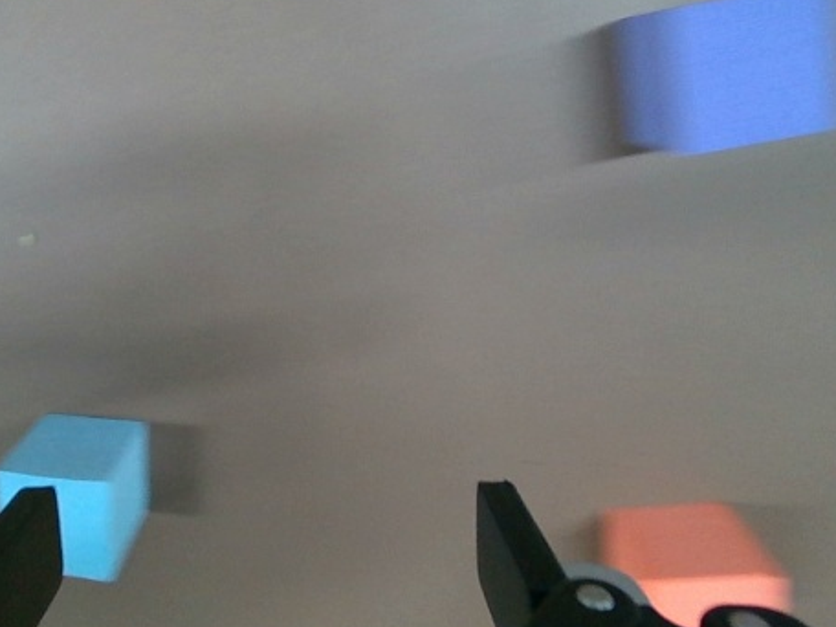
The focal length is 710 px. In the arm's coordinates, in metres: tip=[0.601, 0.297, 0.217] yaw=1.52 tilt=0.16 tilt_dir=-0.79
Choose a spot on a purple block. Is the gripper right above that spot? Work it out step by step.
Purple block: pixel (734, 66)
Spot straight below the gripper: (335, 258)
Error right in the image ≈ 0.161 m
Error up in the image ≈ 0.096 m
Image right, in the arm's axes = (cos(yaw), sin(yaw)) = (cos(1.52), sin(1.52)) = (0.051, 0.999)
Image up, in the arm's axes = (-sin(yaw), cos(yaw)) = (-0.999, 0.051)
Move = error right × image right + error up × image up = 0.161 × (0.051, 0.999) + 0.096 × (-0.999, 0.051) = (-0.088, 0.166) m
New position = tip + move = (0.601, 0.297) + (-0.088, 0.166) = (0.513, 0.463) m
Distance to move = √((-0.088)² + 0.166²) = 0.188 m
Lined up (within 0.02 m)? 0.188 ≥ 0.02, so no
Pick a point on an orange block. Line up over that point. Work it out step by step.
Orange block: pixel (688, 560)
Spot straight below the gripper: (335, 258)
Error right in the image ≈ 0.185 m
Error up in the image ≈ -0.151 m
Image right, in the arm's axes = (cos(yaw), sin(yaw)) = (cos(1.52), sin(1.52)) = (0.051, 0.999)
Image up, in the arm's axes = (-sin(yaw), cos(yaw)) = (-0.999, 0.051)
Move = error right × image right + error up × image up = 0.185 × (0.051, 0.999) + (-0.151) × (-0.999, 0.051) = (0.160, 0.177) m
New position = tip + move = (0.601, 0.297) + (0.160, 0.177) = (0.761, 0.474) m
Distance to move = √(0.160² + 0.177²) = 0.239 m
Lined up to begin with (within 0.02 m)? 0.239 ≥ 0.02, so no
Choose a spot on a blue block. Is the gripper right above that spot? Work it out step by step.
Blue block: pixel (76, 494)
Spot straight below the gripper: (335, 258)
Error right in the image ≈ -0.128 m
Error up in the image ≈ -0.111 m
Image right, in the arm's axes = (cos(yaw), sin(yaw)) = (cos(1.52), sin(1.52)) = (0.051, 0.999)
Image up, in the arm's axes = (-sin(yaw), cos(yaw)) = (-0.999, 0.051)
Move = error right × image right + error up × image up = -0.128 × (0.051, 0.999) + (-0.111) × (-0.999, 0.051) = (0.104, -0.134) m
New position = tip + move = (0.601, 0.297) + (0.104, -0.134) = (0.705, 0.163) m
Distance to move = √(0.104² + (-0.134)²) = 0.170 m
Lined up (within 0.02 m)? 0.170 ≥ 0.02, so no
